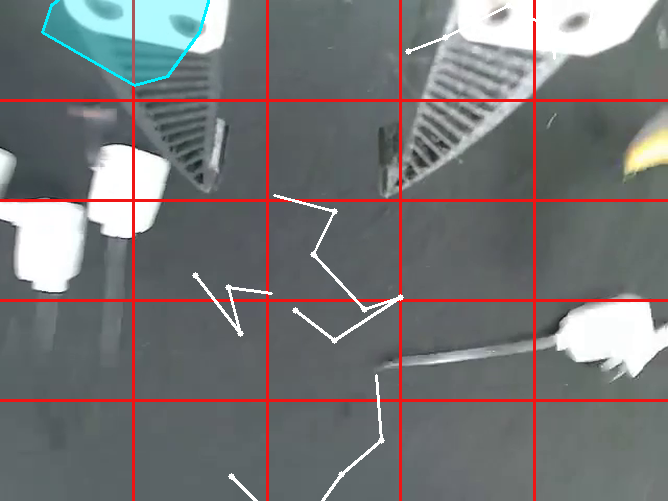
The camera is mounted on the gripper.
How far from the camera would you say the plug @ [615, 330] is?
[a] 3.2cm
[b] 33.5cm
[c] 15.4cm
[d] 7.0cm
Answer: b
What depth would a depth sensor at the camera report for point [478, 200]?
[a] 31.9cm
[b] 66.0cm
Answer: a
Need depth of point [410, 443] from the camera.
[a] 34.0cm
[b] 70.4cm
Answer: a
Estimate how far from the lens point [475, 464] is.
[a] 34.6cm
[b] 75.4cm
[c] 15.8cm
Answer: a
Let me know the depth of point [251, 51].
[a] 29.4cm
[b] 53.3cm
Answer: a
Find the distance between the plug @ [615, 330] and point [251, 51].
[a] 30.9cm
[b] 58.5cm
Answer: a
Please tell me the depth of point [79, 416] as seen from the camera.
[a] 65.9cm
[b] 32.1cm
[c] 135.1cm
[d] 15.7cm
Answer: b
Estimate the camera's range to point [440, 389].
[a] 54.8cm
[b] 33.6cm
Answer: b
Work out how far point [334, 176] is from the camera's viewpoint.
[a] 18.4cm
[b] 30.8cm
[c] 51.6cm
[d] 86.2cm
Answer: b
